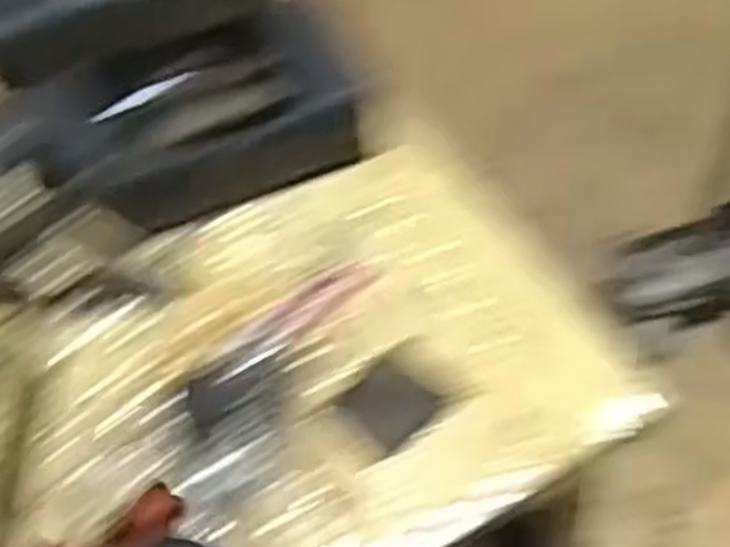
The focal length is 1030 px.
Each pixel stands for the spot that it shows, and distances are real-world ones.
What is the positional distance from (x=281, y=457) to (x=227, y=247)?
14.6 cm

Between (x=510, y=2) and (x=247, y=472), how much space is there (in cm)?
112.3

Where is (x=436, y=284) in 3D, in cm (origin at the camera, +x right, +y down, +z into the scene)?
(4.1, 0.7, 60.1)

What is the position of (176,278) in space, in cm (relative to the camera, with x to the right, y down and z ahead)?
(-11.5, 0.3, 62.6)

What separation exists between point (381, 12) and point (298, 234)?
961mm

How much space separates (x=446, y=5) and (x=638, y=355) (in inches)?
26.29

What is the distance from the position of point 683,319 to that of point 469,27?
0.608m

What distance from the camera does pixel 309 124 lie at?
0.631m

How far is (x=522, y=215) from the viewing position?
137.0 cm

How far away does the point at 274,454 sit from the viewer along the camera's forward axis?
1.826ft

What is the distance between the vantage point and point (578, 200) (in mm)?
1373

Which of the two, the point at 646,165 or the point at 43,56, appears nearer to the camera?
the point at 43,56

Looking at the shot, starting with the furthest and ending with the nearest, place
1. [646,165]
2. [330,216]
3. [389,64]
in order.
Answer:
[389,64], [646,165], [330,216]

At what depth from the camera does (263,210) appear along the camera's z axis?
65.3 cm

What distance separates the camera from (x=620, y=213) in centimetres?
135.0

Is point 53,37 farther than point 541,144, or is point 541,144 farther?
point 541,144

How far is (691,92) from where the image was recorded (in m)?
1.396

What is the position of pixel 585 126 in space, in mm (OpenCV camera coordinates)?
(309, -206, 1447)

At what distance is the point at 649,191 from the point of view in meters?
1.360

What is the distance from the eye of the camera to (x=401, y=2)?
1.527 metres

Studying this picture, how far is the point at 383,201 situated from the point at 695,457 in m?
0.586

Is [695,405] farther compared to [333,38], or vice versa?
[333,38]

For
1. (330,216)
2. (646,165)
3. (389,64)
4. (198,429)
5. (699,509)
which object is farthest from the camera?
(389,64)
